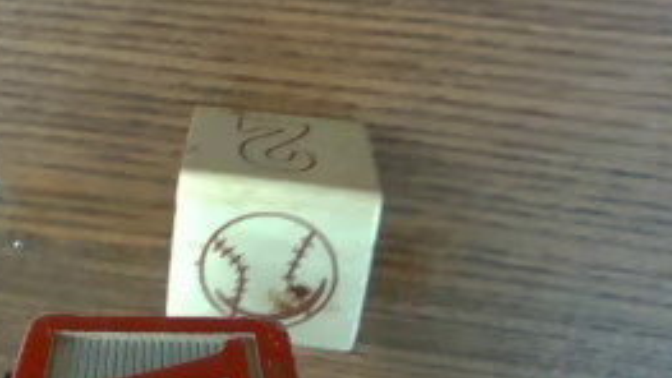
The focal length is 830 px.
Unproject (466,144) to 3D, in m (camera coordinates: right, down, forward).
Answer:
(0.022, -0.008, 0.155)

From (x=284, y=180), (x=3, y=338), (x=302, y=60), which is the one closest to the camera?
(x=284, y=180)

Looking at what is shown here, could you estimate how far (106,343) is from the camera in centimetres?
8.7

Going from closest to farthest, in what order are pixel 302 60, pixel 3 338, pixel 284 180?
pixel 284 180 → pixel 302 60 → pixel 3 338

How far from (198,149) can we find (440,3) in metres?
0.05

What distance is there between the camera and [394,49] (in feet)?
0.48

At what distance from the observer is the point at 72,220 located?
0.16 metres

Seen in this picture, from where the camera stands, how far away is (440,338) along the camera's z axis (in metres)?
0.17

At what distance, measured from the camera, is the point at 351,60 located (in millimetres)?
146

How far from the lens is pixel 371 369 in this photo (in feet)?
0.57

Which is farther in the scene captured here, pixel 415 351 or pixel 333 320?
pixel 415 351

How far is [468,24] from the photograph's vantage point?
0.14m

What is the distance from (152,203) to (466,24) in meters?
0.07

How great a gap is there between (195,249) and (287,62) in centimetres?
4.0

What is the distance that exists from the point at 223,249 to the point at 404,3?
52 millimetres

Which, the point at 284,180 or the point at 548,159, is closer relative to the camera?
the point at 284,180

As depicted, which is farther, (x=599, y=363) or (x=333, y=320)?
(x=599, y=363)

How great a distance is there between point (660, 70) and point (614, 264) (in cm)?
3.7

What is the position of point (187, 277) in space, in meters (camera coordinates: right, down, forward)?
(-0.023, 0.013, 0.126)

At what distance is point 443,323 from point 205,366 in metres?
0.09

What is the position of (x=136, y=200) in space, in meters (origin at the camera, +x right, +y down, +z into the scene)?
(-0.038, 0.002, 0.155)

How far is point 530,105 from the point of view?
0.500 ft

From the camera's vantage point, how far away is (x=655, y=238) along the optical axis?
6.51 inches
